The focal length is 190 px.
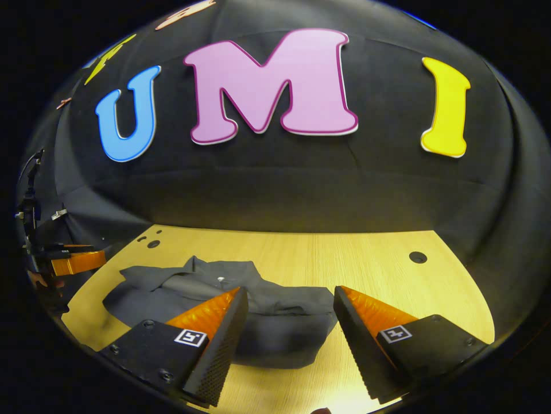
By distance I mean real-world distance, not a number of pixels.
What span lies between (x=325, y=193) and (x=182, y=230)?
519mm

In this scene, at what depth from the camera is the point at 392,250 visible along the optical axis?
408 mm

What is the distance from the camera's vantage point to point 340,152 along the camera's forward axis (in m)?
0.354

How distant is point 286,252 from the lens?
46.9 cm

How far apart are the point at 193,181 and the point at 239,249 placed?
0.813 ft

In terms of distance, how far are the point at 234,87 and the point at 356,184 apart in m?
0.362

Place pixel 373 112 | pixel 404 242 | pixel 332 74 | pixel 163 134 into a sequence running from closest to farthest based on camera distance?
pixel 332 74 → pixel 373 112 → pixel 163 134 → pixel 404 242

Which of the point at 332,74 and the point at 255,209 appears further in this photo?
the point at 255,209

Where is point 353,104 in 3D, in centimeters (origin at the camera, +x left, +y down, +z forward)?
(-14.8, -22.5, 28.2)

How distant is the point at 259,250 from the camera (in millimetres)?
485

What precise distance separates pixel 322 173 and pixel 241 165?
0.601ft

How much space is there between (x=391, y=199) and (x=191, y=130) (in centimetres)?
52.7

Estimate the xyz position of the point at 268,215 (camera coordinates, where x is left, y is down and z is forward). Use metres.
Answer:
(0.018, 0.028, 0.511)

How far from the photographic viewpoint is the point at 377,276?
13.29 inches

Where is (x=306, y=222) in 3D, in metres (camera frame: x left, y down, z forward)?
(-0.086, 0.050, 0.508)

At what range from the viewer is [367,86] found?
0.251 meters

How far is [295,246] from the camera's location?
489 millimetres

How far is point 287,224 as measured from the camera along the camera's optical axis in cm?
52.3

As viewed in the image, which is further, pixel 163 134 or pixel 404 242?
pixel 404 242

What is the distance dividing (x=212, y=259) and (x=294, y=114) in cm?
44.3

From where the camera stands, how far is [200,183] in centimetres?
46.0

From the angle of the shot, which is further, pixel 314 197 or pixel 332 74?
pixel 314 197

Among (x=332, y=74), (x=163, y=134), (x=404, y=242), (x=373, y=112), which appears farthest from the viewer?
(x=404, y=242)
